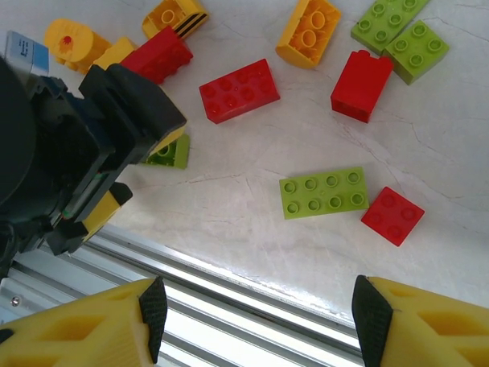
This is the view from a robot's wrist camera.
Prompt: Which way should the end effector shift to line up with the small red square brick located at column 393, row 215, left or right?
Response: right

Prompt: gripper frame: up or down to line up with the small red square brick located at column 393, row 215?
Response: down

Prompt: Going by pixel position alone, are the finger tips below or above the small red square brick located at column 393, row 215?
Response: below

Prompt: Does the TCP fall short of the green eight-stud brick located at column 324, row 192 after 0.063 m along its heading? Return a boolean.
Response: true

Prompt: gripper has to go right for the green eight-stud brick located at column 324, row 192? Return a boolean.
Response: true

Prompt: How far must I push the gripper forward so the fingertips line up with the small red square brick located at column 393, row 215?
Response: approximately 12.1 cm

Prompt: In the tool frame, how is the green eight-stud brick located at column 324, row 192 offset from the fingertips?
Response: right: 5.1 cm; down: 4.5 cm; forward: 14.0 cm

